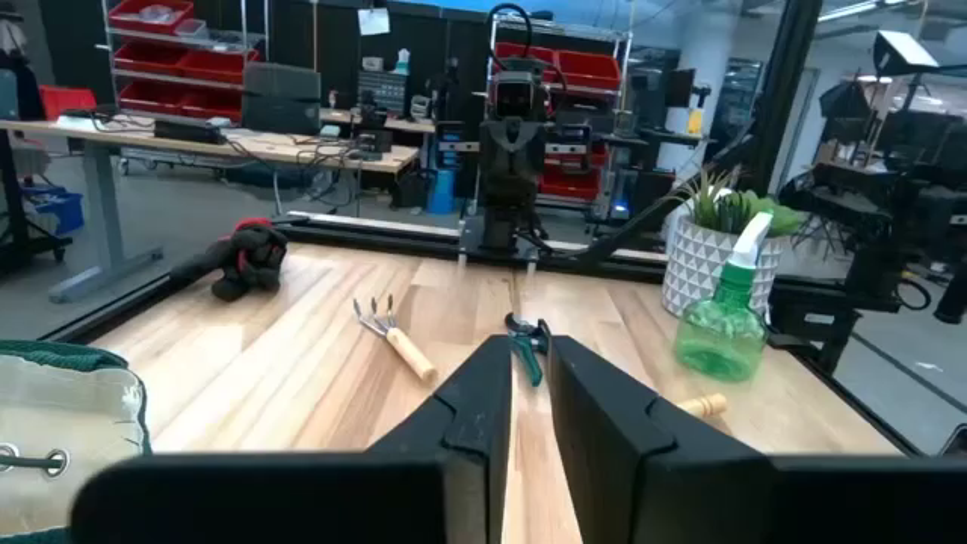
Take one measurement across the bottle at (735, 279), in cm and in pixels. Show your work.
Real size ~ 16.4 cm
Edges: (711, 376), (750, 222)
Size in the image = sqrt((750 - 711)**2 + (376 - 222)**2) = 159 px
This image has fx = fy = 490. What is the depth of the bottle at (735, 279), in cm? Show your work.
Depth = focal length * real size / size in the image = 490 * 16.4 / 159 = 50.5 cm
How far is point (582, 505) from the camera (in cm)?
8.2
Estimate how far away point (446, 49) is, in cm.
461.4
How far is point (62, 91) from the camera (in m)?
2.164
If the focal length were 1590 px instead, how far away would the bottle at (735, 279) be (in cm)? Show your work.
Depth = focal length * real size / size in the image = 1590 * 16.4 / 159 = 164.0 cm
